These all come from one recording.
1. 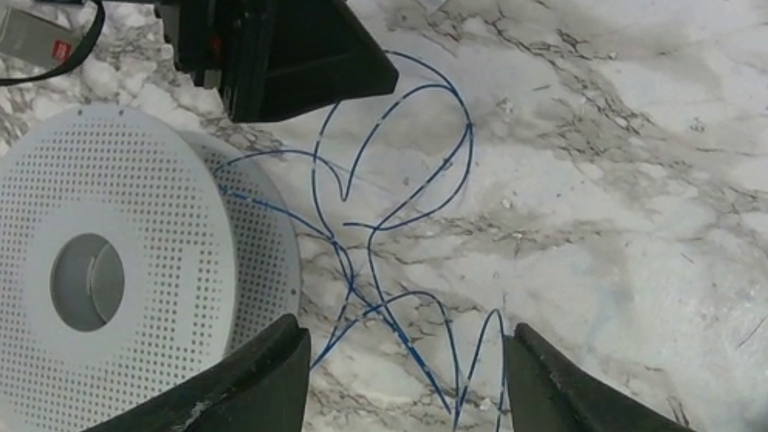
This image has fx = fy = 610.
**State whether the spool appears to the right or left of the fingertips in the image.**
Left

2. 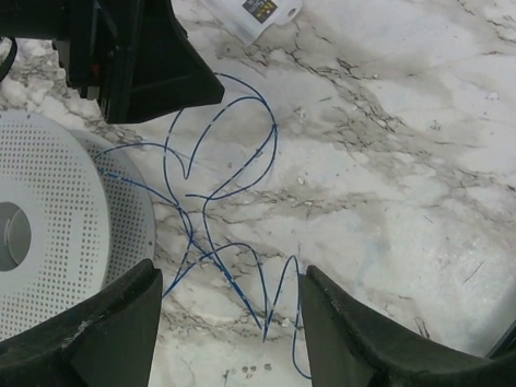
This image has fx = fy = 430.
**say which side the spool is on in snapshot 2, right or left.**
Left

